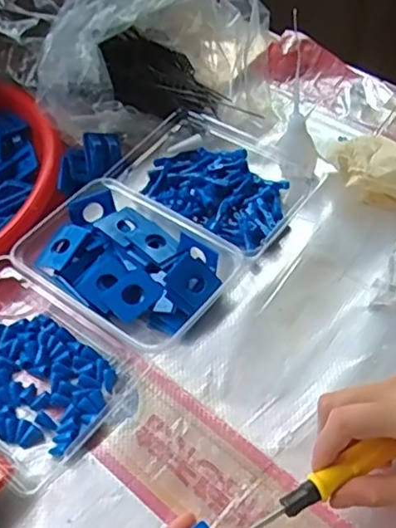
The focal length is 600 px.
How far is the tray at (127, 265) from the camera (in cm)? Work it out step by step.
Endpoints: (53, 212), (206, 312)
True span ≈ 15.0 cm
Span in the image = sqrt((206 - 53)^2 + (312 - 212)^2) = 183 px
Depth = focal length * true span / span in the image = 600 * 15.0 / 183 = 49.2 cm
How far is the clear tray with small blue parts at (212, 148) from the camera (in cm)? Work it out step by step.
Endpoints: (149, 133), (295, 212)
True span ≈ 15.3 cm
Span in the image = sqrt((295 - 149)^2 + (212 - 133)^2) = 166 px
Depth = focal length * true span / span in the image = 600 * 15.3 / 166 = 55.3 cm
